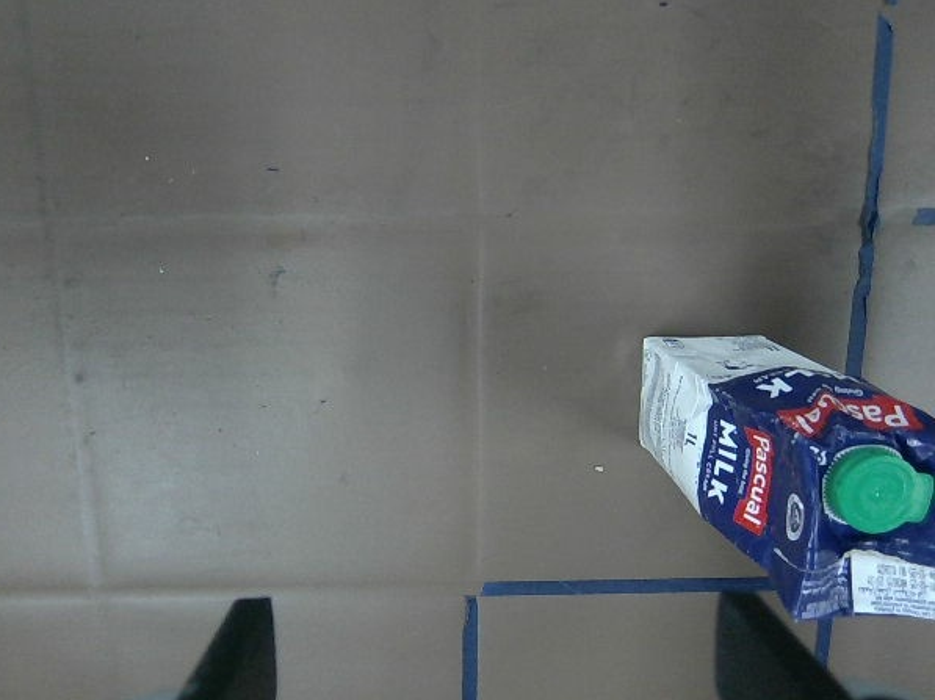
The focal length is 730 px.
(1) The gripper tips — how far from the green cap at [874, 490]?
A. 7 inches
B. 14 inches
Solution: A. 7 inches
